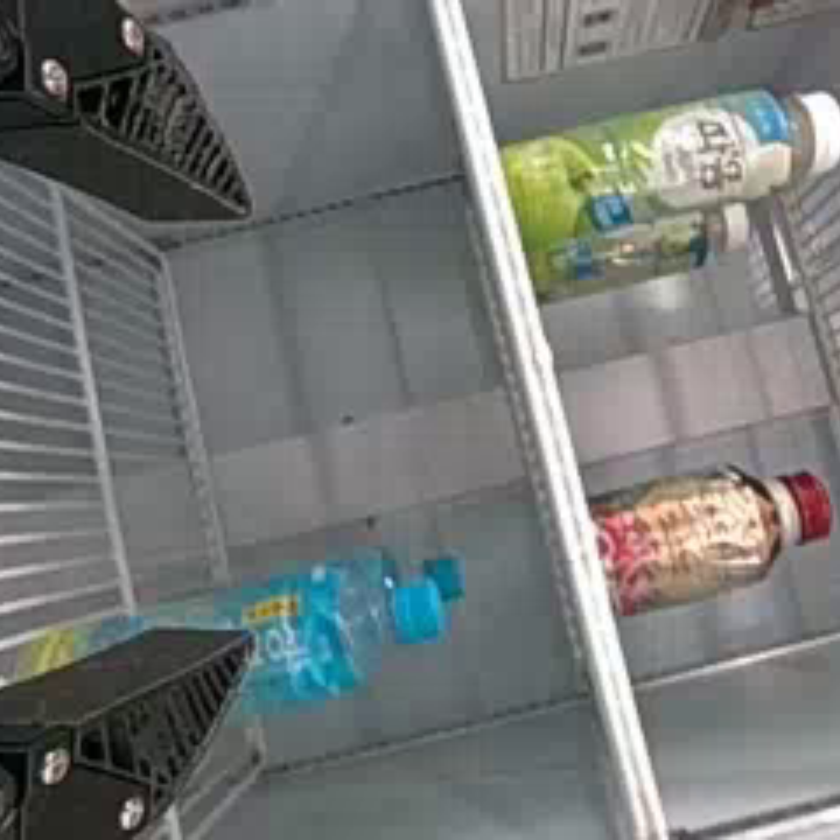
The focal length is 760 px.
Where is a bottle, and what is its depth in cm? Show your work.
Position in the image: (694, 533)
Endpoints: (703, 474), (729, 590)
Size in the image = √((729 - 703)² + (590 - 474)²) = 119 px
Actual size ≈ 6.0 cm
Depth = focal length · actual size / size in the image = 760 · 6.0 / 119 = 38.3 cm
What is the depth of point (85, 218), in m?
0.561
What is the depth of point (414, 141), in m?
0.593
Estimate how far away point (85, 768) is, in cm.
12.1
